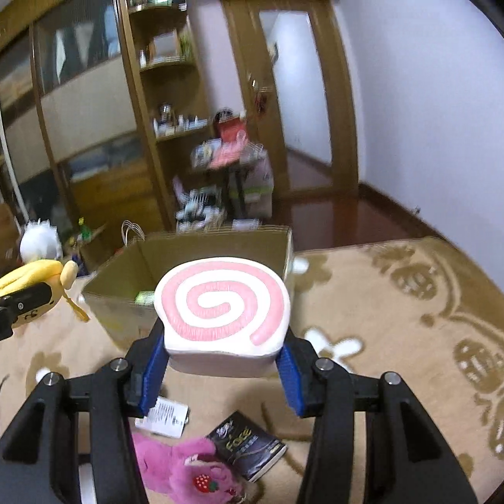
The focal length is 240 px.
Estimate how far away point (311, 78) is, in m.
1.40
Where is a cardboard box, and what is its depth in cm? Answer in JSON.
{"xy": [129, 268], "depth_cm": 35.6}
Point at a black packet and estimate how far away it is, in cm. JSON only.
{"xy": [247, 450], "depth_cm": 15.5}
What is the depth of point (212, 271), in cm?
13.2
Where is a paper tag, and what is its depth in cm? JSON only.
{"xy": [164, 416], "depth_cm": 20.5}
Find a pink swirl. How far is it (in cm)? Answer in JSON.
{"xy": [224, 308], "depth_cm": 11.2}
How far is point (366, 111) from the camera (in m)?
1.37
